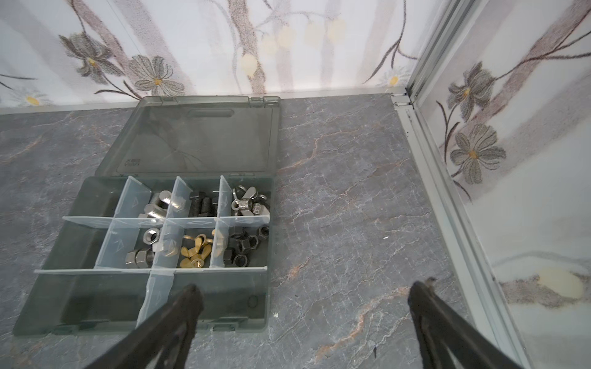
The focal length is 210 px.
the dark grey organiser case at x=96, y=300 depth value - 296 mm
distance from the smoky lid at x=198, y=136 to the dark grey organiser case at x=96, y=300 - 282 mm
range to the aluminium wall rail at x=447, y=204 - 394 mm
the smoky lid at x=198, y=136 depth (from camera) - 420 mm
distance camera to the surface at x=214, y=63 - 445 mm
the surface at x=279, y=74 to the aluminium wall rail at x=447, y=204 straight line - 431 mm
farther target (the surface at x=131, y=212, the surface at x=74, y=149) - the surface at x=74, y=149
the surface at x=153, y=181 distance from viewpoint - 336 mm
